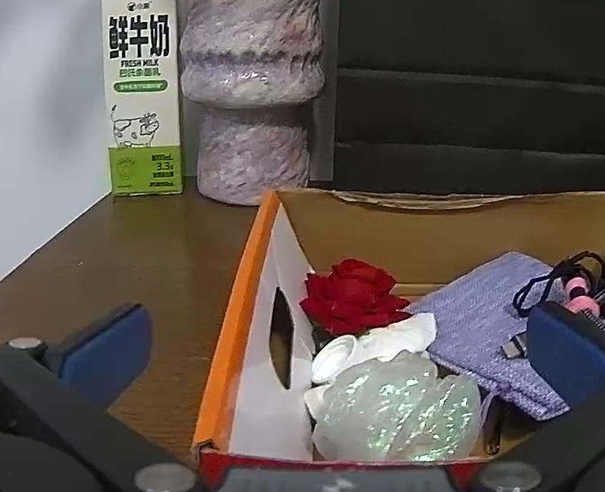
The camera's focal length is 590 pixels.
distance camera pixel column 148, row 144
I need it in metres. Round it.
0.55 metres.
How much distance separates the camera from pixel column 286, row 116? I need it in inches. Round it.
20 inches.
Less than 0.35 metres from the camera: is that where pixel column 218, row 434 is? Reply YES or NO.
YES.
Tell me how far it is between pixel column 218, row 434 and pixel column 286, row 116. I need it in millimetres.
394 millimetres.
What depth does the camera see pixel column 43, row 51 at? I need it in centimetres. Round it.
63 centimetres.
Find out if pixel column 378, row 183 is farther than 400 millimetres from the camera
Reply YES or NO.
YES.
